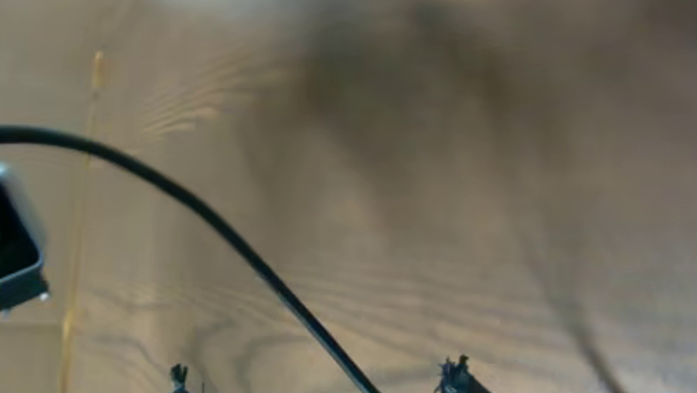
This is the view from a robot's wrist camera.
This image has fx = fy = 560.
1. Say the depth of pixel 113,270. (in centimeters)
Around 71.5 cm
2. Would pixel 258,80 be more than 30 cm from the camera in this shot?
Yep
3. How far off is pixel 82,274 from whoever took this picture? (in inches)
Around 33.5 in
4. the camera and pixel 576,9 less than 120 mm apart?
Nope
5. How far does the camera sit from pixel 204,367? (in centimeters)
Around 46.5 cm
